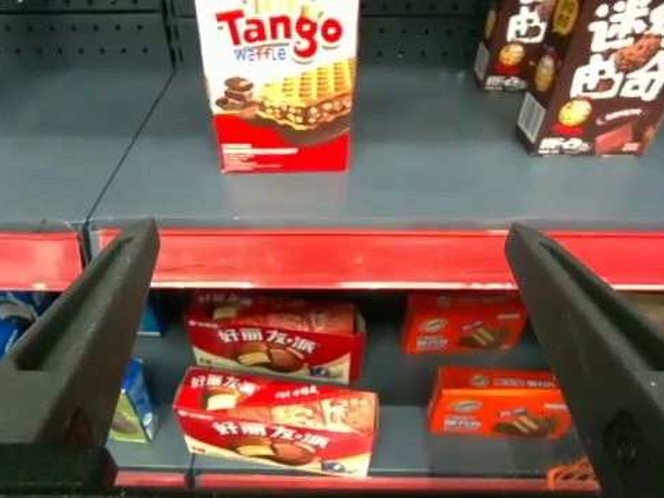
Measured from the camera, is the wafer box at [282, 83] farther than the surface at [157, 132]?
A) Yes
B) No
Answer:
B
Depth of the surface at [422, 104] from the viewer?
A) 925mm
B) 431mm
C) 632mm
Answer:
B
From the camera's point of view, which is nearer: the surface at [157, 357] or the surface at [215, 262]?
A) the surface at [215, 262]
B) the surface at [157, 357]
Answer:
A
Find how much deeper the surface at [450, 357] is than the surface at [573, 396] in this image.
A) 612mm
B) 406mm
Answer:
A
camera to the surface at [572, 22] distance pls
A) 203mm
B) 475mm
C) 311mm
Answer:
C
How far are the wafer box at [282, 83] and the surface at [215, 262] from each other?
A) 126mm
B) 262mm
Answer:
A
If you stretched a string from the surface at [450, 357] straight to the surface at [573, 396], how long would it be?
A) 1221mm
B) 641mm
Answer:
B
